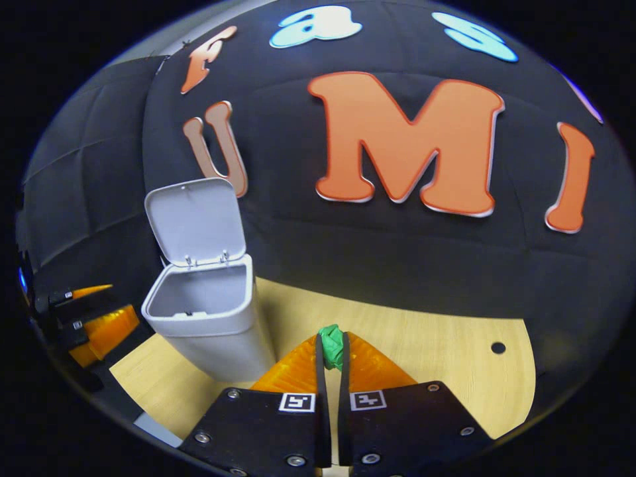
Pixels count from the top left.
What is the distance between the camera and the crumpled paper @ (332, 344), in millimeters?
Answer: 119 mm
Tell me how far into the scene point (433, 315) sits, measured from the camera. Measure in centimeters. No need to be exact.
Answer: 56 cm
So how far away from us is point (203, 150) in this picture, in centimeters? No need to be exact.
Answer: 51 cm
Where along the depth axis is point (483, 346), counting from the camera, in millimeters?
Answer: 395 mm
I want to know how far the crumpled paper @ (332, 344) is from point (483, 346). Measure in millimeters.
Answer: 593 mm
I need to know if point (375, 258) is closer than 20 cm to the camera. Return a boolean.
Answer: False
